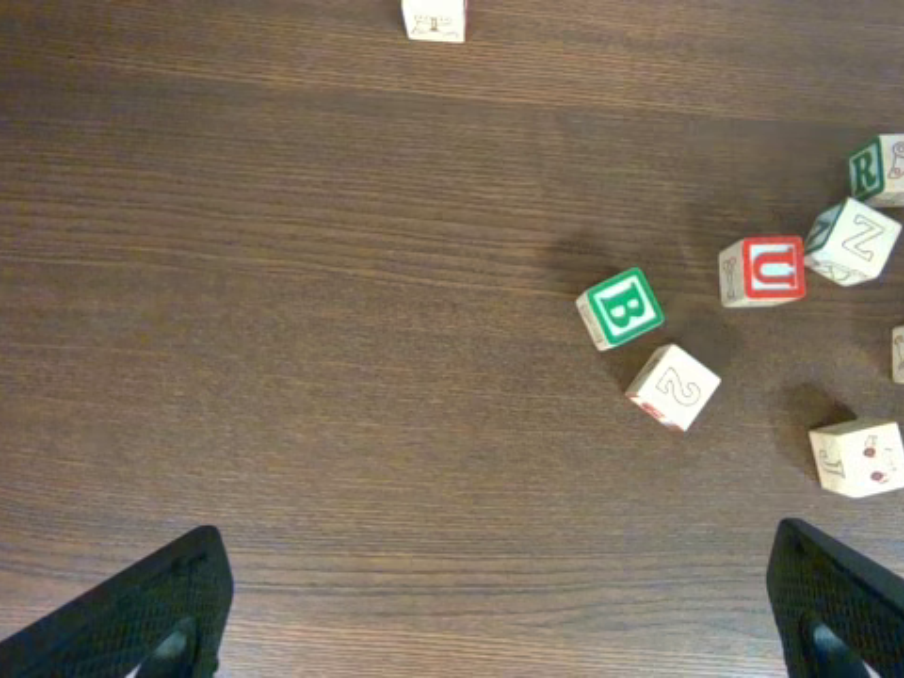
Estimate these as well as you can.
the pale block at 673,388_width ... 3.4cm.
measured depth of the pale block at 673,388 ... 29.1cm.
